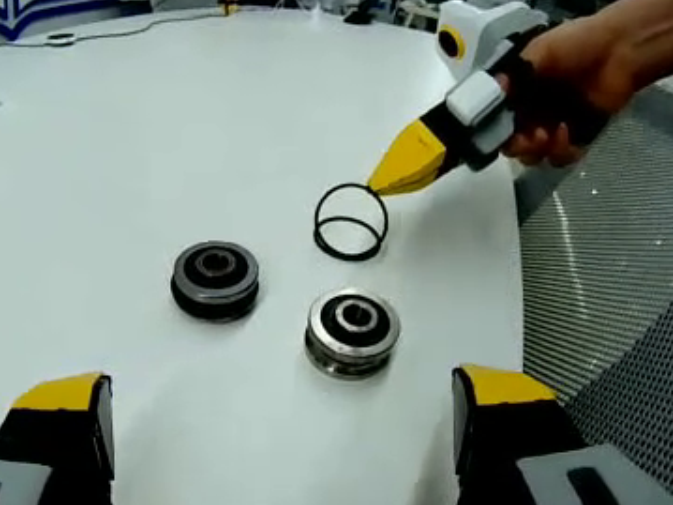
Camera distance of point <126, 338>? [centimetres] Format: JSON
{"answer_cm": 16.4}
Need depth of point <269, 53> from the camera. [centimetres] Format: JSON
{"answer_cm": 66.5}
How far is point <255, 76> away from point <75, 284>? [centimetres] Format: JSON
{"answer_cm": 44.2}
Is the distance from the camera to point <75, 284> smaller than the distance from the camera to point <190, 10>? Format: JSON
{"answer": true}
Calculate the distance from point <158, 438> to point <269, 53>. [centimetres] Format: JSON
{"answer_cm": 69.5}
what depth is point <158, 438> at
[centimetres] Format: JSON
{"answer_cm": 13.3}
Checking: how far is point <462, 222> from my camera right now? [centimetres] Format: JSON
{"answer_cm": 29.1}
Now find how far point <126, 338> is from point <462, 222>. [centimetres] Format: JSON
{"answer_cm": 23.8}
